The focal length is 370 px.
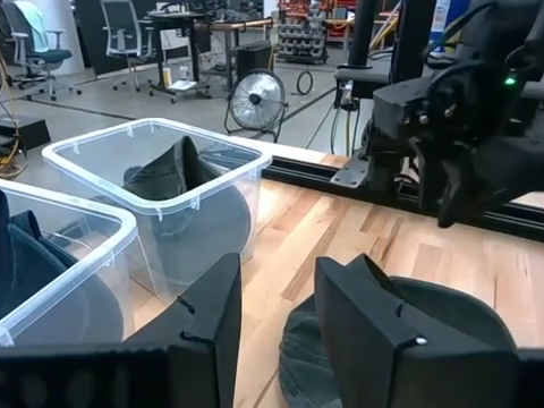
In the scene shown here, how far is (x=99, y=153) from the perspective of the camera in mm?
510

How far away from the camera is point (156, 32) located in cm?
391.1

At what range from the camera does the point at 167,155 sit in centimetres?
50.4

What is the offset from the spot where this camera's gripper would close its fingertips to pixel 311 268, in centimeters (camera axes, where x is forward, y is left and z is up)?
(39.3, -4.9, -6.7)

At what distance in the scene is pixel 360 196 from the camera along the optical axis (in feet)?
2.141

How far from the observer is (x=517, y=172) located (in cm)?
26.5

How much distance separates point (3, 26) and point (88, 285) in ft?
15.253

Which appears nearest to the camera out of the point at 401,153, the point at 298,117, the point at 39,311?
the point at 39,311

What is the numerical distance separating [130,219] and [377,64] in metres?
0.794

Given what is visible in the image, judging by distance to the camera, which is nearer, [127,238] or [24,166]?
[127,238]

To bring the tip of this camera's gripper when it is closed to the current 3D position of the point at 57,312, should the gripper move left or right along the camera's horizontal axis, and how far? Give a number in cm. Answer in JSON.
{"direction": "left", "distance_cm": 15.0}

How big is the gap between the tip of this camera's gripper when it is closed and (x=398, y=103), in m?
0.247

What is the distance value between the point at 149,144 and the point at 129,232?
12.38 inches

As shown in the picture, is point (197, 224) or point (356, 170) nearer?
point (197, 224)

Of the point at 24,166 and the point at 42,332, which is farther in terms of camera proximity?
the point at 24,166

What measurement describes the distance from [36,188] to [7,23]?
4.484 metres

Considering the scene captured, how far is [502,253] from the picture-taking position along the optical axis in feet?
1.770

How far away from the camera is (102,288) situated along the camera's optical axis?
0.287 metres

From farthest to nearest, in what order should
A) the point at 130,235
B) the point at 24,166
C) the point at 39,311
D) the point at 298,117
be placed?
the point at 298,117
the point at 24,166
the point at 130,235
the point at 39,311

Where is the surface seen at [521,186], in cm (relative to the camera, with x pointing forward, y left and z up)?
(26.8, -17.5, 1.2)

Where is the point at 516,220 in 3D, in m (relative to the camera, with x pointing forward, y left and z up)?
(0.580, -0.372, -0.025)

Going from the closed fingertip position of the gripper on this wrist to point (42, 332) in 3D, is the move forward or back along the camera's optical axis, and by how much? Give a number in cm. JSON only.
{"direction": "forward", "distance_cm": 12.2}

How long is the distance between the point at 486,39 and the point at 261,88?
2.915m

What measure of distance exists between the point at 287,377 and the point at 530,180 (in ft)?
0.851

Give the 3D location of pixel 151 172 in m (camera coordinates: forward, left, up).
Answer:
(0.485, 0.163, 0.042)

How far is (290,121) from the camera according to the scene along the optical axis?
336.7cm

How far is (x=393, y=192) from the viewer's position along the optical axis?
2.080 ft
